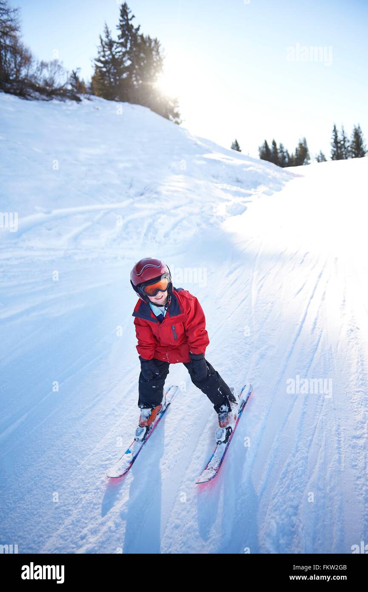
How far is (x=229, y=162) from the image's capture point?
659 inches

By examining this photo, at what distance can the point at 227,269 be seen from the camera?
6.17 metres

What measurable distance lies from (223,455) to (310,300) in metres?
2.95

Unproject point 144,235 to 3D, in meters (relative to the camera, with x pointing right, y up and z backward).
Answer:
(-1.12, 1.74, -8.04)

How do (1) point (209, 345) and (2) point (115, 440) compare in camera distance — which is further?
(1) point (209, 345)

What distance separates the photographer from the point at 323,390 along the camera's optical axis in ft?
9.99

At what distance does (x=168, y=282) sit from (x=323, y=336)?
2429 mm

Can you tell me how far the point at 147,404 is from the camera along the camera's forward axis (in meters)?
2.98

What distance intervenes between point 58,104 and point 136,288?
1963cm

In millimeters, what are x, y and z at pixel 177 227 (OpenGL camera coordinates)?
(-208, 2088, -8586)

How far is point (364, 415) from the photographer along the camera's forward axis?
2686 mm

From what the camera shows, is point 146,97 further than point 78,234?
Yes

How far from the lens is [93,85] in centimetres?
3012

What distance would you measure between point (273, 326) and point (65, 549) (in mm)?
3340

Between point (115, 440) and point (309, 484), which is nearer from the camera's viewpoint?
point (309, 484)

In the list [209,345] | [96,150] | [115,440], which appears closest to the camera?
[115,440]

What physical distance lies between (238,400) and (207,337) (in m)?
0.91

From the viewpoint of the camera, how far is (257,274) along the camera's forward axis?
18.8 feet

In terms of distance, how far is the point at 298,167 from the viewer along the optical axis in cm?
2862

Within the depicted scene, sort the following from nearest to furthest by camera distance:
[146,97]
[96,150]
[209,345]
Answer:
[209,345] → [96,150] → [146,97]

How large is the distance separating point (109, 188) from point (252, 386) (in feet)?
31.2

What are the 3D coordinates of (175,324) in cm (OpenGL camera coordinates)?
(-8, -26, -259)

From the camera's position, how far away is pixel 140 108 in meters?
21.5
